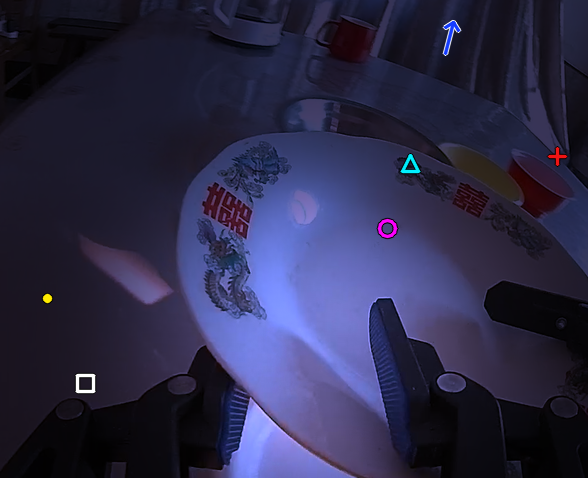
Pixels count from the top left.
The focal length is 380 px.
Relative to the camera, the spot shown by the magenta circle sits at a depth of 191 mm.
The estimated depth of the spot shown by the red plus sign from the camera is 1814 mm.
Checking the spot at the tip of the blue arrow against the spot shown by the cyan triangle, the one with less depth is the spot shown by the cyan triangle.
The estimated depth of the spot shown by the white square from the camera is 161 mm.
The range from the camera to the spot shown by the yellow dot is 186 mm.
